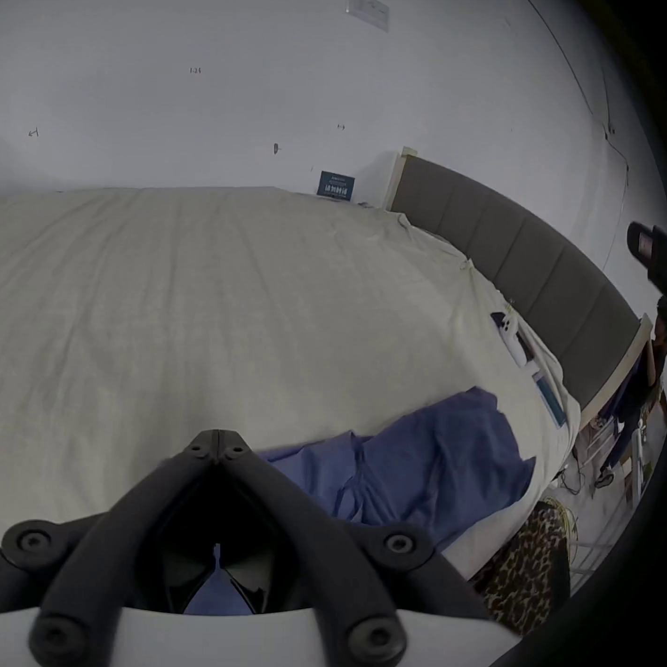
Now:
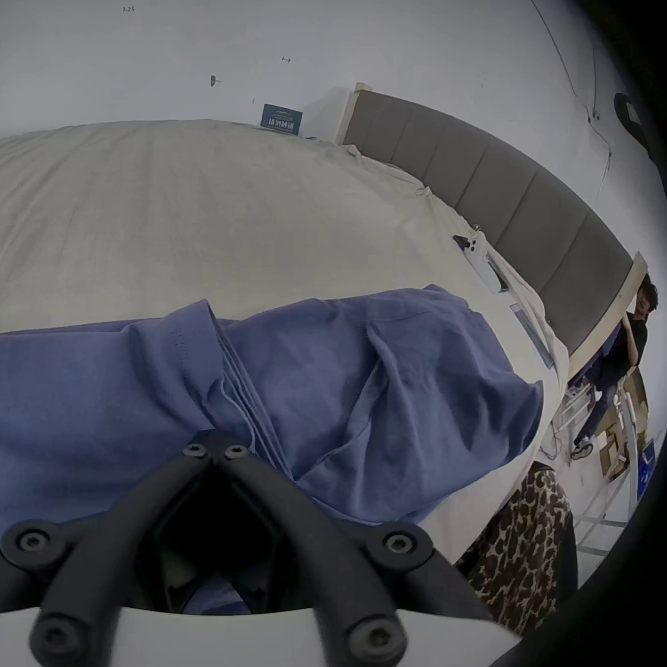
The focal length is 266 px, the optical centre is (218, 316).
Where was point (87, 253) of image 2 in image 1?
[257, 385]
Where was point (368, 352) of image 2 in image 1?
[435, 452]
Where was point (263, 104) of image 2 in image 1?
[320, 171]
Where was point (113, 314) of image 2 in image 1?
[294, 439]
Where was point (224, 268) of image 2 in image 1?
[349, 394]
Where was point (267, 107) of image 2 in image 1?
[324, 174]
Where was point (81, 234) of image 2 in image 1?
[242, 363]
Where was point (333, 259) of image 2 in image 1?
[410, 372]
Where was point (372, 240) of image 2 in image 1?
[433, 345]
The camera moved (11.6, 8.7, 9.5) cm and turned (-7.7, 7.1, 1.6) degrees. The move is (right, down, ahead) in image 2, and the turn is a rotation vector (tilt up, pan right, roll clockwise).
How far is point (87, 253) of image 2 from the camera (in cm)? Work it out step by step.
Match in image 1: (257, 385)
Lens distortion: too large to triangulate
Depth ≈ 19.9 cm
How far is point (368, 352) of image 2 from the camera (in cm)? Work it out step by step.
Match in image 1: (435, 452)
Lens distortion: too large to triangulate
Depth ≈ 14.5 cm
